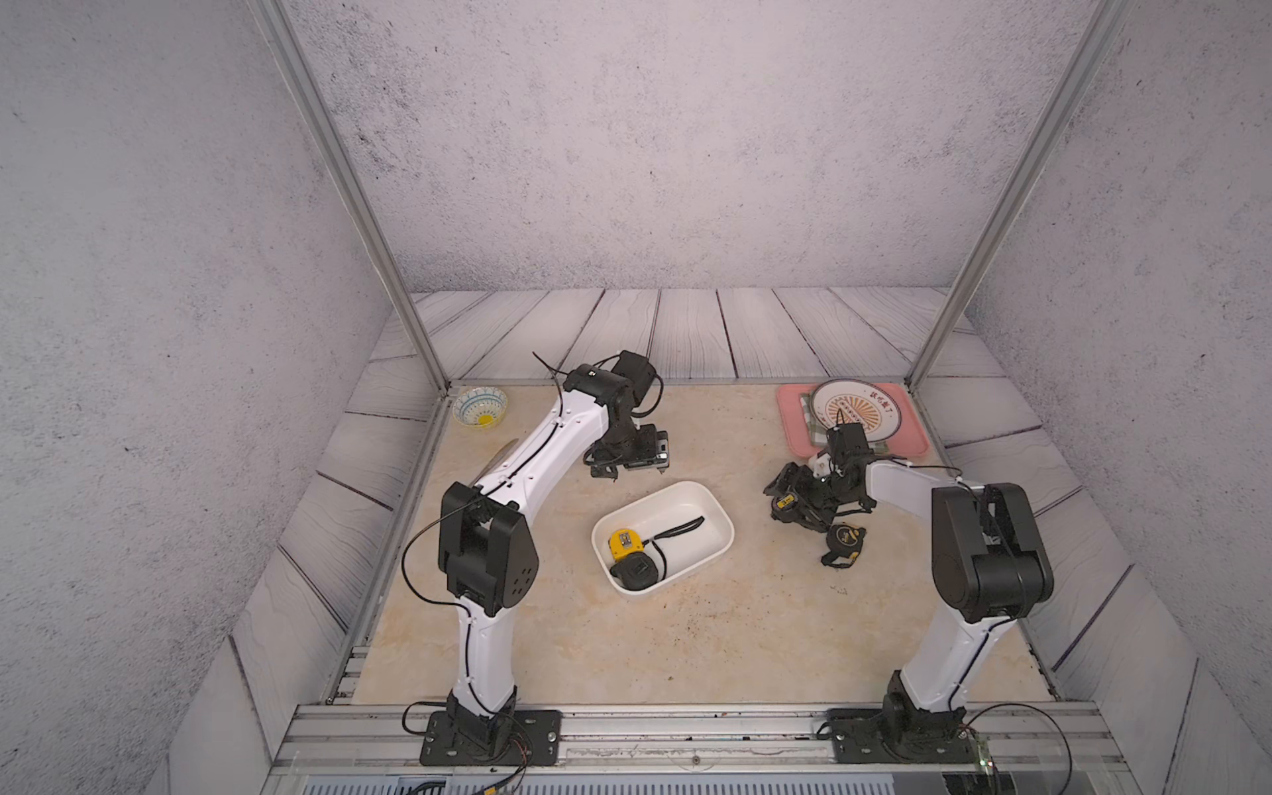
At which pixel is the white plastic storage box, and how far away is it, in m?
(685, 525), 0.978 m
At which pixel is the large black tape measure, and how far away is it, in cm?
(639, 572), 87.7 cm
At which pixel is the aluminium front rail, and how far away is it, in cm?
(1084, 749), 73.0 cm
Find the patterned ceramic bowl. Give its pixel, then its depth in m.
(474, 407), 1.163 m
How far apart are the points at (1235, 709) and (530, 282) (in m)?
1.237
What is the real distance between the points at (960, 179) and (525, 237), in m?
0.818
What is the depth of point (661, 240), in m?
1.002
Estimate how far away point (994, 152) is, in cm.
87.7
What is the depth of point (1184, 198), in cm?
63.5
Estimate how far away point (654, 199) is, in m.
0.942
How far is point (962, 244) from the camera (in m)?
1.005
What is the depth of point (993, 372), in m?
1.000
